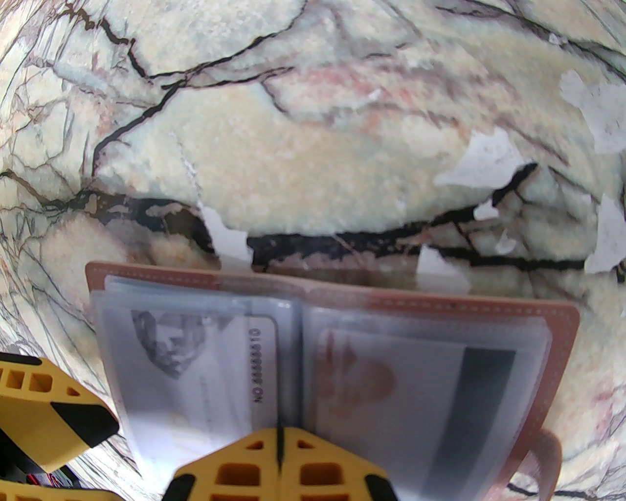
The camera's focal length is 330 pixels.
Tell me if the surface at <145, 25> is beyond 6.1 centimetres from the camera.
Yes
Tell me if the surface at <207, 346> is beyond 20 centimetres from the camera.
No
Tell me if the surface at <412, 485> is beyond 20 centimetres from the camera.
No
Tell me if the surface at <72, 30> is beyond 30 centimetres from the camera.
No
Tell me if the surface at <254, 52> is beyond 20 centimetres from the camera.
No
